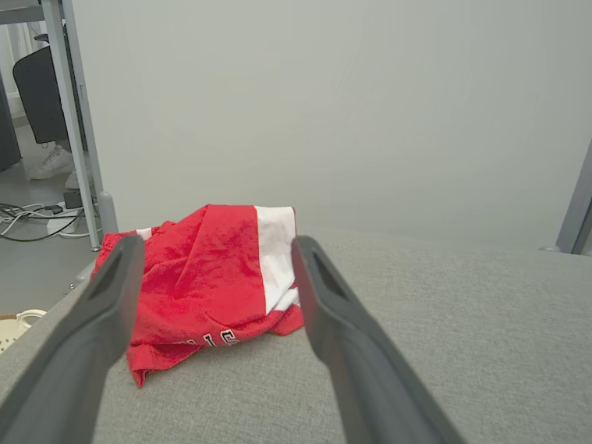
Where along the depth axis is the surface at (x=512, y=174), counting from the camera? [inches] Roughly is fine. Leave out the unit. 28
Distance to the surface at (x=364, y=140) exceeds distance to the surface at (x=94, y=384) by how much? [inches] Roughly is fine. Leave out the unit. 27
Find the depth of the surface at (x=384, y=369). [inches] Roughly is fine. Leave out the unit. 3
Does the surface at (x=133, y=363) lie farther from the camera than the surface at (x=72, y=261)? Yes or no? no
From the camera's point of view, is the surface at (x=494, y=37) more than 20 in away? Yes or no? yes
